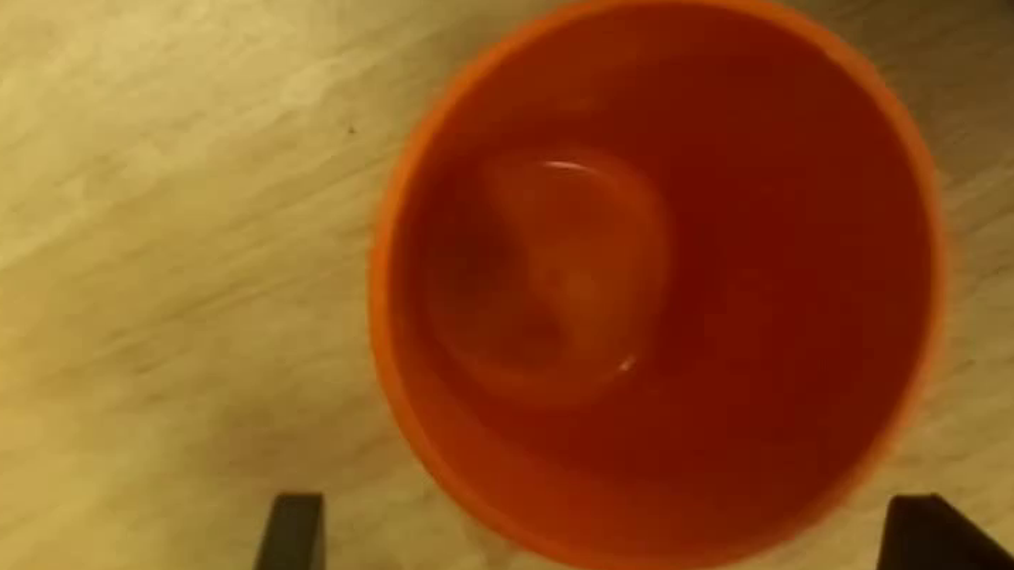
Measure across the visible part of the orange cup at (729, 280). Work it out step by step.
Real size ≈ 7.6 cm
Opposite edges: (369, 280), (943, 280)
Size in pixels = 943 − 369 = 574 px
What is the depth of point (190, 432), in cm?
22.1
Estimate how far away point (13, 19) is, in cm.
20.7
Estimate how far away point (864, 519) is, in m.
0.23
